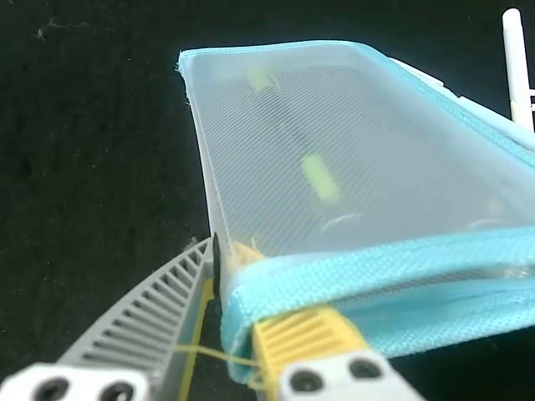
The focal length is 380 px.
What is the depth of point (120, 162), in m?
0.253
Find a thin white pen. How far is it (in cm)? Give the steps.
Pixel: (518, 68)
Edges: (506, 71), (527, 69)
Apparent span = sqrt((527 - 506)**2 + (71 - 69)**2) = 21 px
Real span ~ 1.4 cm
Distance from the camera = focal length * real span / apparent span = 380 * 1.4 / 21 = 25.3 cm
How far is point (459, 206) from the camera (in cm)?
19.0
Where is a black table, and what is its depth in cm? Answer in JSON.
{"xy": [93, 167], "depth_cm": 25.2}
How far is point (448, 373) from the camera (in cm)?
22.3
